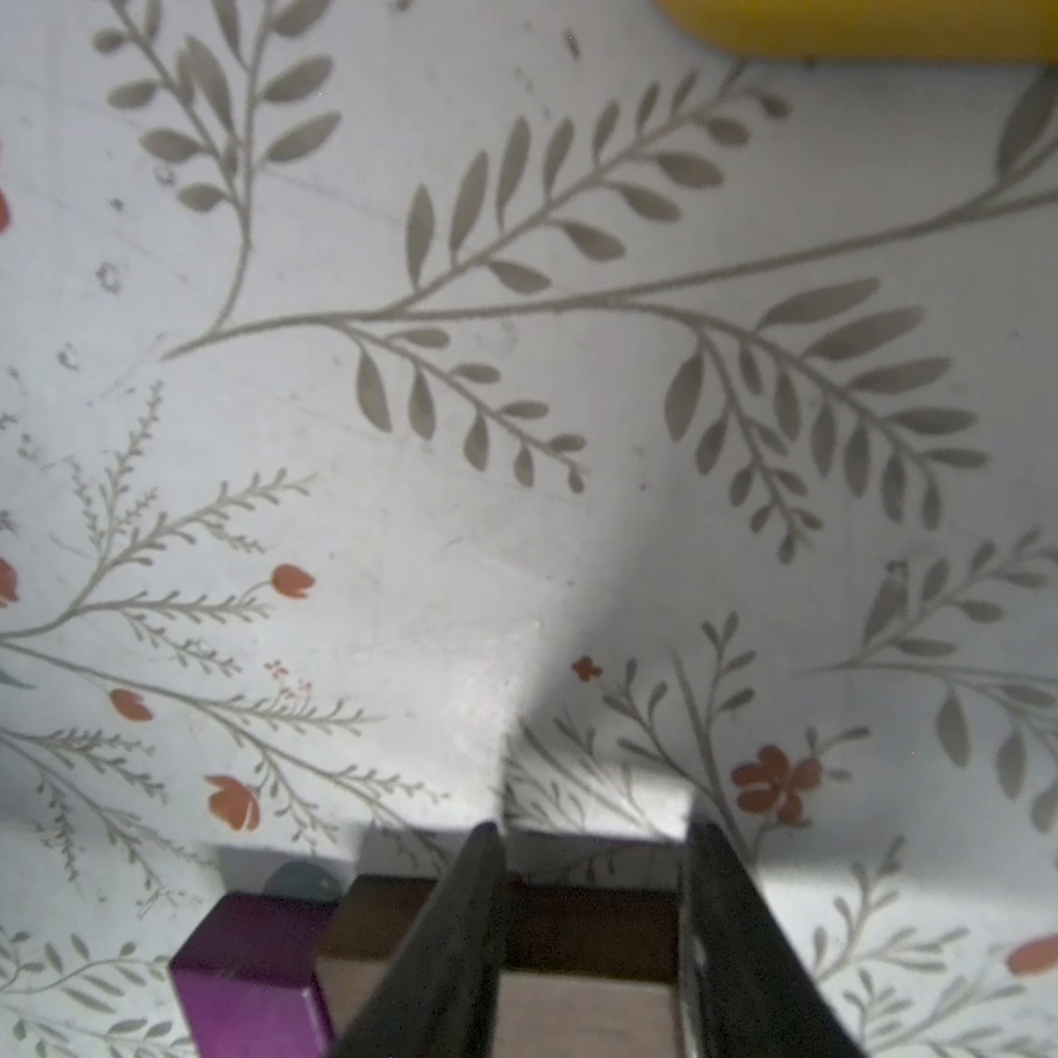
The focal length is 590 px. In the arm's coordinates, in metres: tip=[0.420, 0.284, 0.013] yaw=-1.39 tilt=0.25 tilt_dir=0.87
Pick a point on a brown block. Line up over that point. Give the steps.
Brown block: pixel (586, 925)
Going straight down, the gripper lands at: (608, 844)
Error right in the picture ~ -0.003 m
Error up in the picture ~ -0.010 m
Picture right, in the arm's axes = (cos(yaw), sin(yaw)) = (cos(-1.39), sin(-1.39)) = (0.180, -0.984)
Picture up, in the arm's axes = (-sin(yaw), cos(yaw)) = (0.984, 0.180)
Move = error right * picture right + error up * picture up = -0.003 * (0.180, -0.984) + (-0.010) * (0.984, 0.180) = (-0.010, 0.001) m
Target = tip + move = (0.420, 0.284) + (-0.010, 0.001) = (0.410, 0.285) m
Distance to move = sqrt((-0.010)**2 + 0.001**2) = 0.010 m
Lined up before moving (within 0.02 m)? 0.010 < 0.02, so yes
